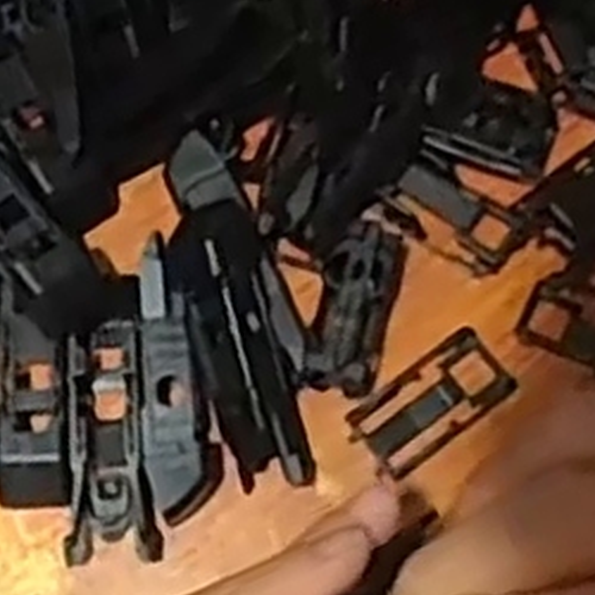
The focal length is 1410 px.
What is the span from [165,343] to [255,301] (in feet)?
0.078

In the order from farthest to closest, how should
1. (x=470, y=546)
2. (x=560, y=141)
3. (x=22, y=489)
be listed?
1. (x=560, y=141)
2. (x=22, y=489)
3. (x=470, y=546)

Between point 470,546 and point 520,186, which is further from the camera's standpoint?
point 520,186

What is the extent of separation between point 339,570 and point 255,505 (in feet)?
0.332

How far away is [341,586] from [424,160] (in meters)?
0.142

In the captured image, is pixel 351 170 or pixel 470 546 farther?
pixel 351 170

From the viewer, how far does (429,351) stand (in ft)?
1.156

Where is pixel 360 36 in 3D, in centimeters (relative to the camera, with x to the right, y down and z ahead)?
(1.5, -6.4, 34.7)

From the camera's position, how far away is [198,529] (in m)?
0.341

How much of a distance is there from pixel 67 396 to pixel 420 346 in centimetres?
8.8

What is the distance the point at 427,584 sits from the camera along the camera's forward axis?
0.760 ft

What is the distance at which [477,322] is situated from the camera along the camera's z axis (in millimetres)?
354

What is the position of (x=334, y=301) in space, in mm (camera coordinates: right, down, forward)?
(9, 1, 339)

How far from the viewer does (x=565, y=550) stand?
0.217m

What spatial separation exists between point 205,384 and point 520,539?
0.411 ft

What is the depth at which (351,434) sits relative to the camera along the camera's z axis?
34.5cm

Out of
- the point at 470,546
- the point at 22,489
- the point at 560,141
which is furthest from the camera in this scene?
the point at 560,141

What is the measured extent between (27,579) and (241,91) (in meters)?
0.127

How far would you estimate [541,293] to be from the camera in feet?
1.171

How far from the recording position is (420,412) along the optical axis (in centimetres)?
35.0

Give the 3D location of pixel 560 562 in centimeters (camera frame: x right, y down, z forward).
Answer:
(4.0, 4.0, 21.7)

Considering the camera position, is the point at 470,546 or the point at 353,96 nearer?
the point at 470,546

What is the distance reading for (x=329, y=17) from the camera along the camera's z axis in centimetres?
34.7
